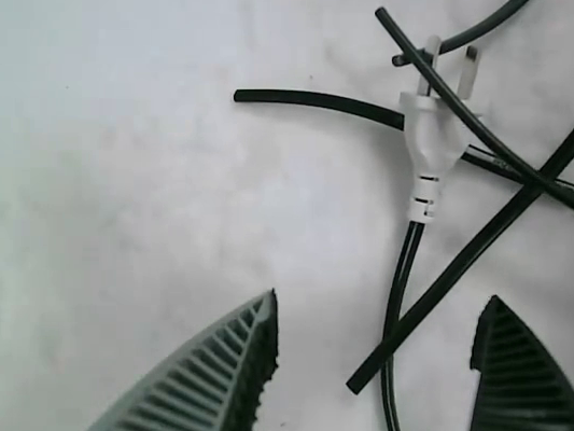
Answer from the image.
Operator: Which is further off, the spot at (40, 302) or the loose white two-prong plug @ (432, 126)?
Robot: The spot at (40, 302)
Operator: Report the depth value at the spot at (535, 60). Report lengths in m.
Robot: Approx. 0.153 m
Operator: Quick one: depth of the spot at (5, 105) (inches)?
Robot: Approx. 8.1 in
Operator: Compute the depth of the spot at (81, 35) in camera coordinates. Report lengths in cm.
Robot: Approx. 20.3 cm
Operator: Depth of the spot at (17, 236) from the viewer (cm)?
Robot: Approx. 19.4 cm
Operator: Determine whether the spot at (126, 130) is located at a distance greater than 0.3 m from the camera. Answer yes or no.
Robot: No
